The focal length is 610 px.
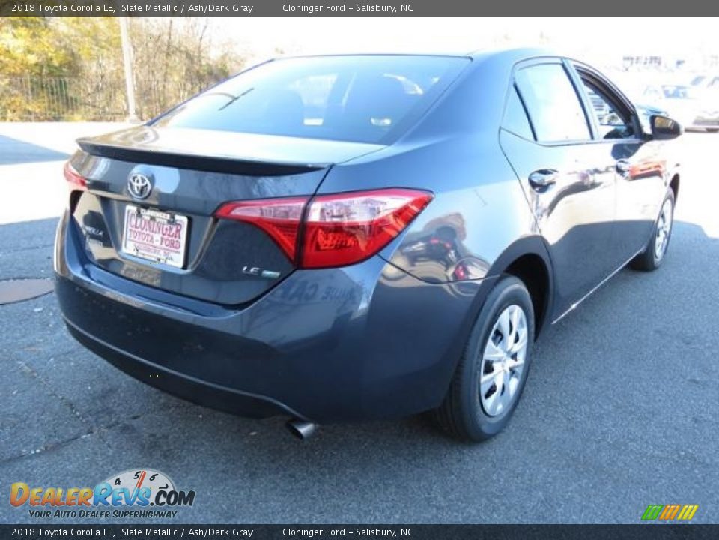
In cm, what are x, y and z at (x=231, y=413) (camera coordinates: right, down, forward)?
(-44, 49, 207)

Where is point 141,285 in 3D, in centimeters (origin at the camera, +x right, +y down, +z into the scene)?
(-77, 5, 215)

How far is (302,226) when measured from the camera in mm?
1847

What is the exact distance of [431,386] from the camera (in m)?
2.18

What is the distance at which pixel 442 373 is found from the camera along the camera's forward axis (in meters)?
2.19

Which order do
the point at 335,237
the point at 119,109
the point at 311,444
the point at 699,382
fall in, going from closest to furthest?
the point at 335,237
the point at 311,444
the point at 699,382
the point at 119,109

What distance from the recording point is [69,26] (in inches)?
813

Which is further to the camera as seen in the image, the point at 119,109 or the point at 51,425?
the point at 119,109

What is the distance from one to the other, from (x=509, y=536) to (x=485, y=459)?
0.43 metres

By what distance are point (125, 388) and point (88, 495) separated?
772 millimetres

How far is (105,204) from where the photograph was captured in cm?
228

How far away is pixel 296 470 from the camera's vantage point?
2428 mm

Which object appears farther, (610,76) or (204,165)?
(610,76)

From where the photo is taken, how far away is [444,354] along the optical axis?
2162 mm

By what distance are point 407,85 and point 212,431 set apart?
1722mm

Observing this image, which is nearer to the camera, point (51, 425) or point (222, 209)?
point (222, 209)

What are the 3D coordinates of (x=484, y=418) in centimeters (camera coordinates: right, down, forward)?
(53, 62, 255)

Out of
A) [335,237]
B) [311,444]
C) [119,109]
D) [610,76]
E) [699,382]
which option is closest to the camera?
[335,237]

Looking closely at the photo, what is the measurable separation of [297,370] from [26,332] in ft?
7.75

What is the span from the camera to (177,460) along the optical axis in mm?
2451

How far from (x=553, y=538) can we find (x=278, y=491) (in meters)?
1.01

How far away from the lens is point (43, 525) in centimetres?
212

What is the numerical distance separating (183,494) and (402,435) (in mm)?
943
